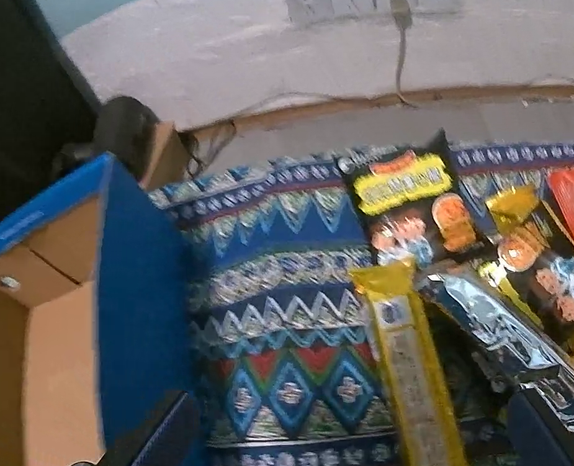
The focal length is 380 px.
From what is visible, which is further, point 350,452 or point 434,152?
point 434,152

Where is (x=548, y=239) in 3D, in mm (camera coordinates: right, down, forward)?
(164, 0, 200)

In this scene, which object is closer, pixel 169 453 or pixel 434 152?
pixel 169 453

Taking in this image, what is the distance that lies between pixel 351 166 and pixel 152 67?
70.8 centimetres

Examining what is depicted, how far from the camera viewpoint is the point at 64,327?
12.63 inches

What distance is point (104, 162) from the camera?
0.240 metres

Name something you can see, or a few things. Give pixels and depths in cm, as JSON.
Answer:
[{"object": "silver pack", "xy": [502, 336], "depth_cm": 17.0}, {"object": "black pack", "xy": [409, 205], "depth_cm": 24.3}, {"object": "patterned cloth", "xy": [291, 391], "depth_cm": 21.6}, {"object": "long yellow pack", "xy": [425, 404], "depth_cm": 17.5}, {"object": "open blue cardboard box", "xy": [130, 298], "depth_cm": 20.8}]

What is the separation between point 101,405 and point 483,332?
19.3 cm

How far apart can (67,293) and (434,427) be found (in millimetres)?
349

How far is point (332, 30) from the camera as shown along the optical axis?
71.6cm

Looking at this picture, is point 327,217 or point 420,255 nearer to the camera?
point 420,255

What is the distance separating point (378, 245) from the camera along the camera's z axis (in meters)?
0.248

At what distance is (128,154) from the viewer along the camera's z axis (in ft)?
2.443

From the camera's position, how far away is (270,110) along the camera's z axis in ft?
2.983

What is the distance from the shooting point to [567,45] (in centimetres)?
64.7

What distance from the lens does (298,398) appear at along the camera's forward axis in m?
0.214

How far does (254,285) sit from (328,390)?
9.1cm

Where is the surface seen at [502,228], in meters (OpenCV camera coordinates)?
(0.160, -0.007, 0.252)
